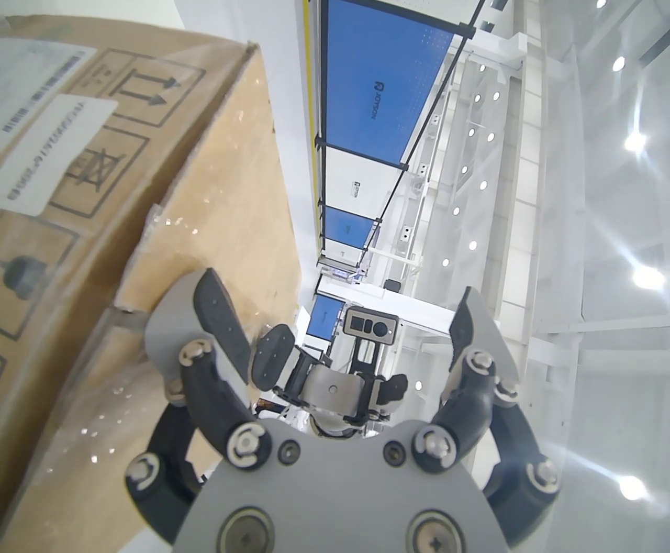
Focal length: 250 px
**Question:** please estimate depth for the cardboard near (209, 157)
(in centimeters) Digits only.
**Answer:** 9.1

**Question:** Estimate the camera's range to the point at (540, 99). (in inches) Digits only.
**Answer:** 212.0

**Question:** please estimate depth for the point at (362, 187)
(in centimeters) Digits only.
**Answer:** 352.5

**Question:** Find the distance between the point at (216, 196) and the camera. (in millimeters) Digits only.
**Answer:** 103

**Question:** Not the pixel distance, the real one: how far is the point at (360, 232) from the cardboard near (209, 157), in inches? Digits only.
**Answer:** 182.9

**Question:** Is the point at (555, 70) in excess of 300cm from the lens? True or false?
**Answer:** true

